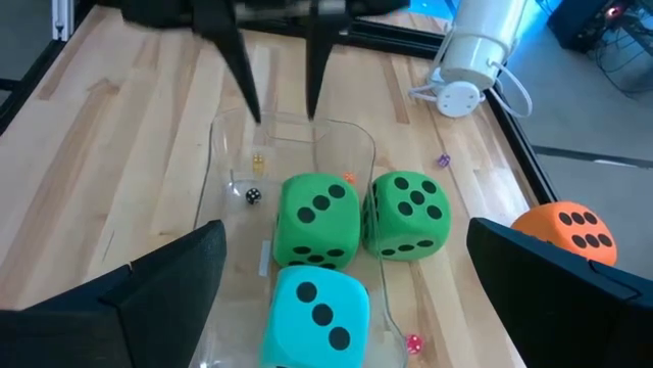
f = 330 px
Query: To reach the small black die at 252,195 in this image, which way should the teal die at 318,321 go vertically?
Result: up
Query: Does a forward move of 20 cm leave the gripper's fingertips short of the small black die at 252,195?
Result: yes
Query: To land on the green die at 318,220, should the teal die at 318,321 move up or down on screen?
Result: up
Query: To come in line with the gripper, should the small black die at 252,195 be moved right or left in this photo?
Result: right
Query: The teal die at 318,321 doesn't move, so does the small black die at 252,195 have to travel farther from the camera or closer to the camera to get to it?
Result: closer
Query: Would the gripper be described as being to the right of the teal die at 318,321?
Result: yes
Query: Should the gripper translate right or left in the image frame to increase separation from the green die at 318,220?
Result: right
